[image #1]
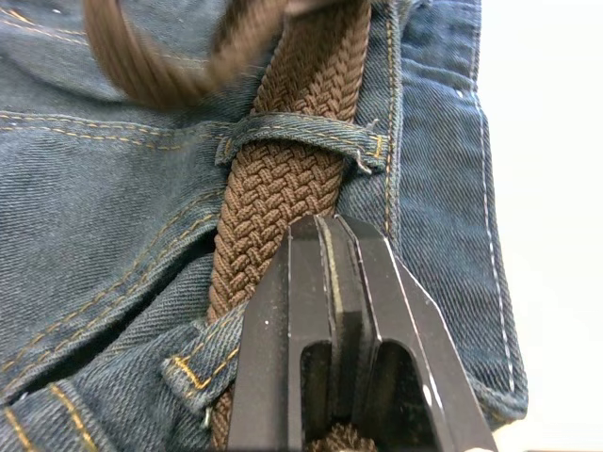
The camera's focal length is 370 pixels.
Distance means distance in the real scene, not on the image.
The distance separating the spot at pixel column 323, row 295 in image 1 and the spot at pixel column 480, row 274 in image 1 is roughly 2 inches.
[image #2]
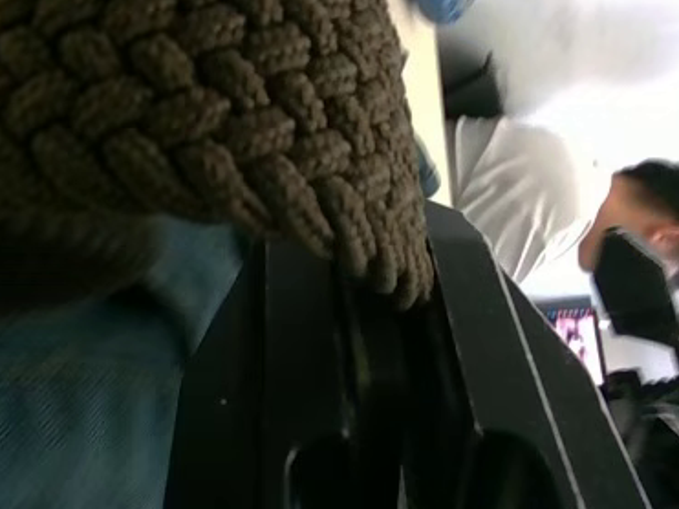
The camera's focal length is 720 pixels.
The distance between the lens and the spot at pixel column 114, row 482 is 6 inches.
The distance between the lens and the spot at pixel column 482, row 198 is 45 inches.
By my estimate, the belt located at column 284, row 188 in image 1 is 4 inches from the camera.
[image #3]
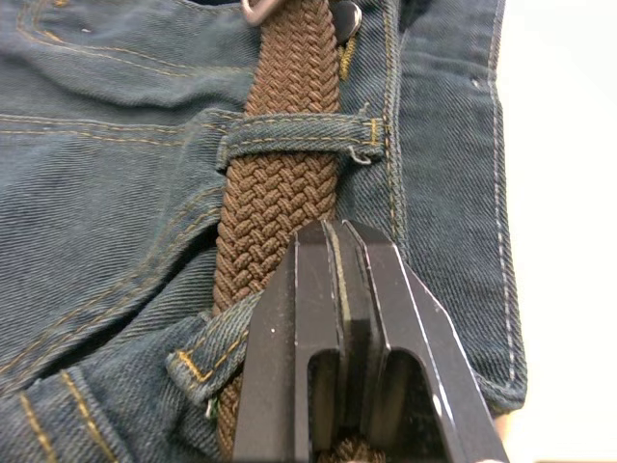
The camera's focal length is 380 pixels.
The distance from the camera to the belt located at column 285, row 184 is 4 inches.
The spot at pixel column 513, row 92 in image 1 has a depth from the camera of 5 inches.
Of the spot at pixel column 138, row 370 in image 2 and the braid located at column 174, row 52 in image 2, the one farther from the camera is the spot at pixel column 138, row 370 in image 2.
